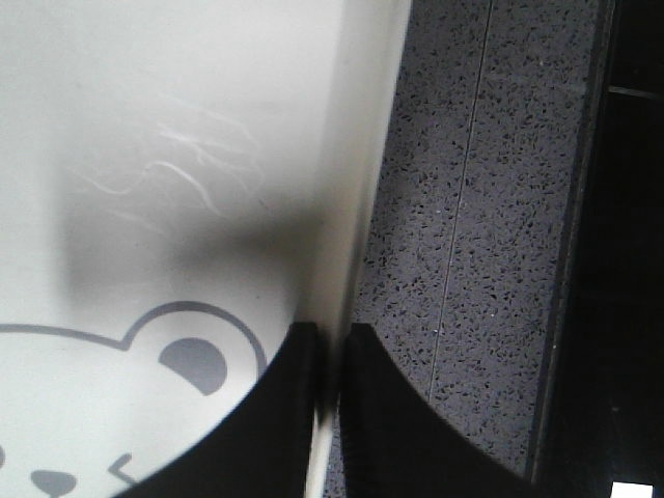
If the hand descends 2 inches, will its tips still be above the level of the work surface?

Yes.

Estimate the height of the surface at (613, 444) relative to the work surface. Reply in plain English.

Its height is 0 inches.

